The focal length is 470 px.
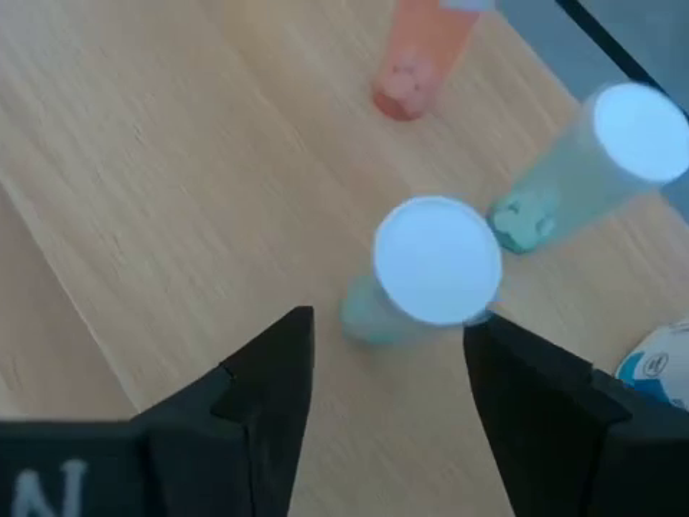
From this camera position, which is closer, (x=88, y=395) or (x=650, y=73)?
(x=88, y=395)

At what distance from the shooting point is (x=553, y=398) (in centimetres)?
7.0

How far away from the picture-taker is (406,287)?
0.087 metres

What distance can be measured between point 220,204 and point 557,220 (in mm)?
106

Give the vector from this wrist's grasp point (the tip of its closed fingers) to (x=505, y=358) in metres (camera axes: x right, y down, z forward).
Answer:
(0.018, 0.000, -0.024)

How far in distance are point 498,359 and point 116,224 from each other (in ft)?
0.393

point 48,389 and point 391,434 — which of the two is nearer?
point 391,434

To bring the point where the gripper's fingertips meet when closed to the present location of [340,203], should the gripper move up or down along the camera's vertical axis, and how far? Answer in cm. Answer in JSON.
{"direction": "up", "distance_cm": 3.7}

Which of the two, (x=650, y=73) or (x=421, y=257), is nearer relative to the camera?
(x=421, y=257)

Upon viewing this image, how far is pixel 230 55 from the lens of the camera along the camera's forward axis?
17.0cm

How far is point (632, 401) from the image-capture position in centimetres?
6.5

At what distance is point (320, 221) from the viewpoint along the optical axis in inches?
6.14

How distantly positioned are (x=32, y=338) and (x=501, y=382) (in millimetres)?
169

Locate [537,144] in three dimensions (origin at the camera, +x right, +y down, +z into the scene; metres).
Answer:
(0.074, -0.044, 0.176)

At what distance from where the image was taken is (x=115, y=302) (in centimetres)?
13.9

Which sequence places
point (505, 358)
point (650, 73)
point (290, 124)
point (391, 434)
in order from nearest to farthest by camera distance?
1. point (505, 358)
2. point (391, 434)
3. point (290, 124)
4. point (650, 73)

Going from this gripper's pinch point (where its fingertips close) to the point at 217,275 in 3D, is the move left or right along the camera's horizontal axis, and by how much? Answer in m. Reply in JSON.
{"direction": "left", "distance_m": 0.051}

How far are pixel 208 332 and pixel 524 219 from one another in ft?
0.353

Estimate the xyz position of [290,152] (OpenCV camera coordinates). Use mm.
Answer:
(-19, -37, 162)

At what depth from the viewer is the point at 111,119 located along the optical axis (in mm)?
156

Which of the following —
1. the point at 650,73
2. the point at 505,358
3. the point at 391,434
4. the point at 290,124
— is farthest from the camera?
the point at 650,73

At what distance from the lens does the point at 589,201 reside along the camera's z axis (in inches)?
4.77

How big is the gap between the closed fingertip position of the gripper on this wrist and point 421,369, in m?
0.043

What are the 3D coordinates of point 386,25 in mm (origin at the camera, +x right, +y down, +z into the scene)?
(17, -93, 185)

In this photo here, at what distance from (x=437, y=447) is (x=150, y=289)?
3.91 inches

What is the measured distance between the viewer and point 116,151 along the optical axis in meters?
0.153

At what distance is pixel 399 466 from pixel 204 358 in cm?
6.6
